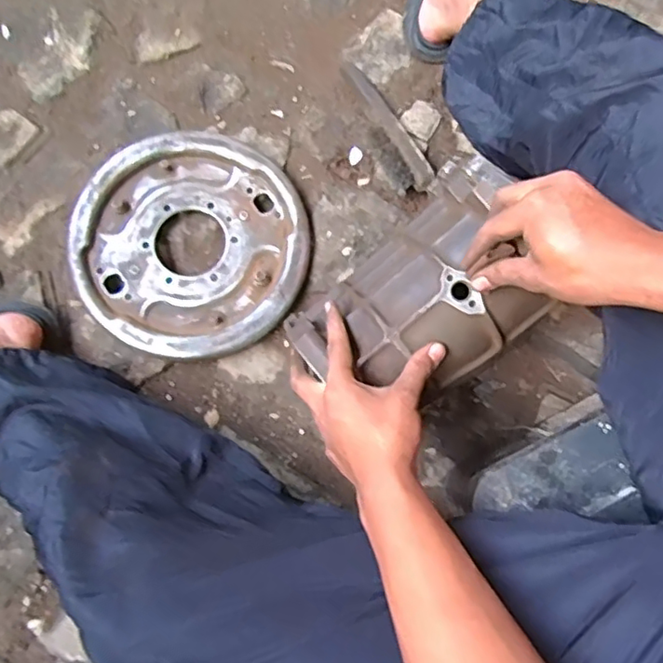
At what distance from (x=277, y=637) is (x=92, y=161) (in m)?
0.687

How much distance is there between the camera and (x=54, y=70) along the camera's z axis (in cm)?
85.5

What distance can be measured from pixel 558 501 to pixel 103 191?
63.7 cm

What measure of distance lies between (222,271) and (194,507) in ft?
1.111

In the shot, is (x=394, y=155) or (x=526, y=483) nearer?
(x=526, y=483)

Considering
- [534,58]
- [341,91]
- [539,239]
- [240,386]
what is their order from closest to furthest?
1. [539,239]
2. [534,58]
3. [240,386]
4. [341,91]

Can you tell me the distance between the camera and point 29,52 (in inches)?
33.98

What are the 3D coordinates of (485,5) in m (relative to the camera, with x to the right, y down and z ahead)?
(0.183, -0.387, 0.709)

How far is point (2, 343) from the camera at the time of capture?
682 millimetres

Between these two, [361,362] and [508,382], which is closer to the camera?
[361,362]

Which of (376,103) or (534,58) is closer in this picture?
(534,58)

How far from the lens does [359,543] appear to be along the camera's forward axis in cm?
45.3

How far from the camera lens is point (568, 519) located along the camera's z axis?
45.6 cm

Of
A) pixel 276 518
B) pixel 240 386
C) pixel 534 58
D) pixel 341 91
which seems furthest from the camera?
pixel 341 91

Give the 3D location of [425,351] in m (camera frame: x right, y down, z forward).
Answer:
(0.080, 0.017, 0.512)

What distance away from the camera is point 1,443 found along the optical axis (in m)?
0.592

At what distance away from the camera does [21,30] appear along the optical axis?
868 millimetres

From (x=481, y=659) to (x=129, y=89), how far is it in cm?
83.4

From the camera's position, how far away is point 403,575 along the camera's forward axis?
0.394m

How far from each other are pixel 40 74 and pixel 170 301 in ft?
1.316

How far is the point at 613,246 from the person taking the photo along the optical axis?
1.316ft

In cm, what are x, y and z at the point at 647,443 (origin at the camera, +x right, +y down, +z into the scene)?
(25.0, 8.9, 47.3)

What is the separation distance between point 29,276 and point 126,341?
0.573 ft
